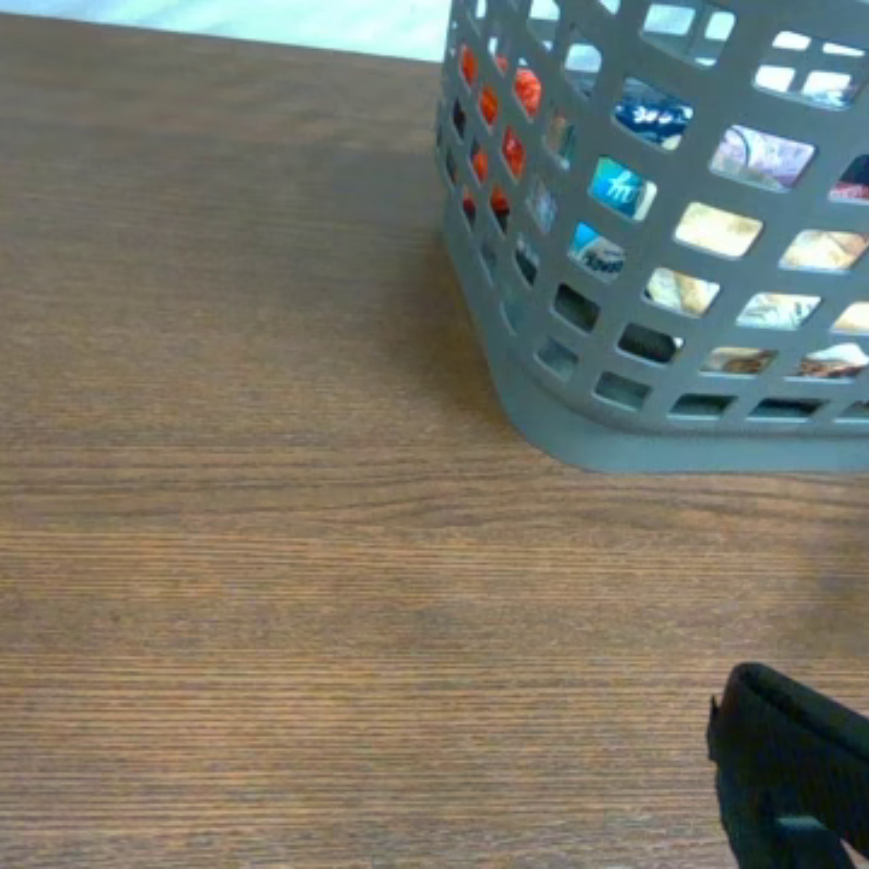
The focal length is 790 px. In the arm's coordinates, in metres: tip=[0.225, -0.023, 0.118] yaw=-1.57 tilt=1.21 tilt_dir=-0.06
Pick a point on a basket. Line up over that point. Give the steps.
Basket: pixel (776, 189)
Going straight down, the gripper lands: below the image
Gap right in the image ≈ 0.113 m
Gap up in the image ≈ 0.142 m
Image right, in the arm's axes = (cos(yaw), sin(yaw)) = (cos(-1.57), sin(-1.57)) = (0.001, -1.000)
Image up, in the arm's axes = (-sin(yaw), cos(yaw)) = (1.000, 0.001)
Move = gap right × image right + gap up × image up = 0.113 × (0.001, -1.000) + 0.142 × (1.000, 0.001) = (0.142, -0.113) m
Target = tip + move = (0.225, -0.023) + (0.142, -0.113) = (0.367, -0.136) m
Length of the move = √(0.142² + (-0.113)²) = 0.181 m
Lined up to begin with (within 0.02 m)? 0.181 ≥ 0.02, so no
